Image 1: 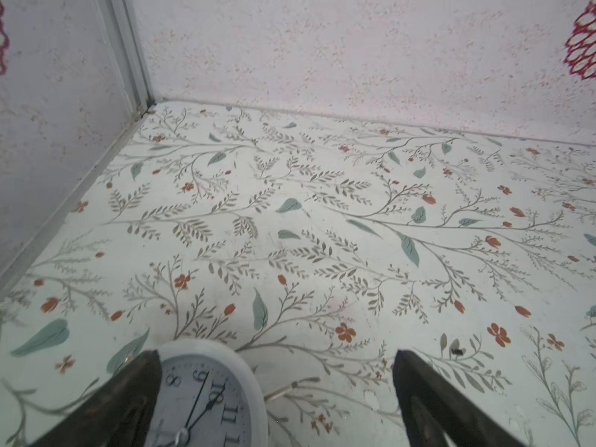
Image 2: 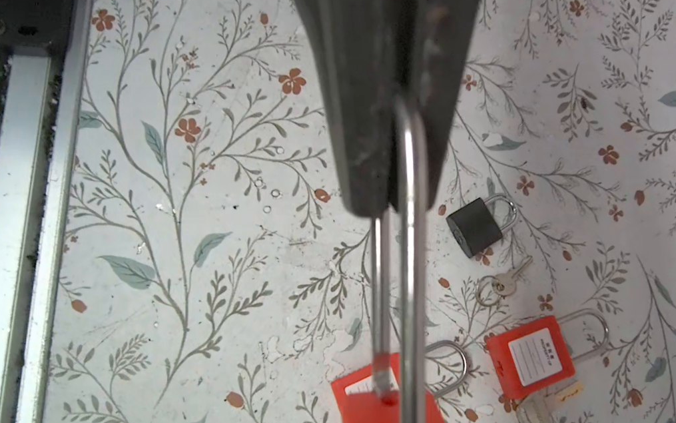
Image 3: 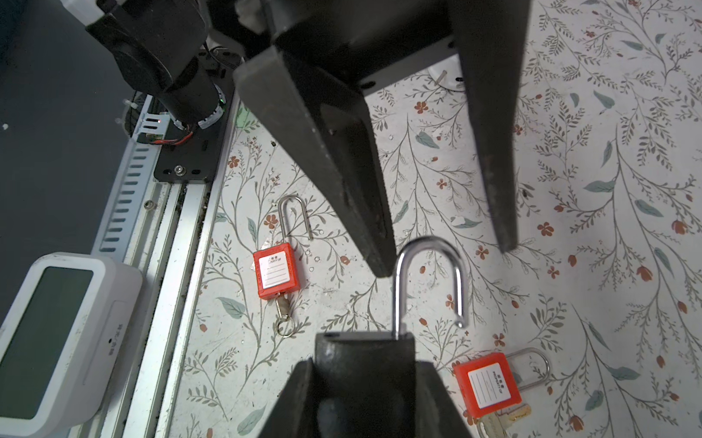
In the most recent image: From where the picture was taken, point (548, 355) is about 278mm away.
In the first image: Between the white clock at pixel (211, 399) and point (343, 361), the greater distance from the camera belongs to point (343, 361).
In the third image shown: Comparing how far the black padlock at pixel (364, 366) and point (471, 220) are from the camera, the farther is point (471, 220).
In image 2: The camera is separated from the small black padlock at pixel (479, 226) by 298mm.
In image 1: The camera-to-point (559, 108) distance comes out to 483mm.
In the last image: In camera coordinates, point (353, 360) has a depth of 88mm.
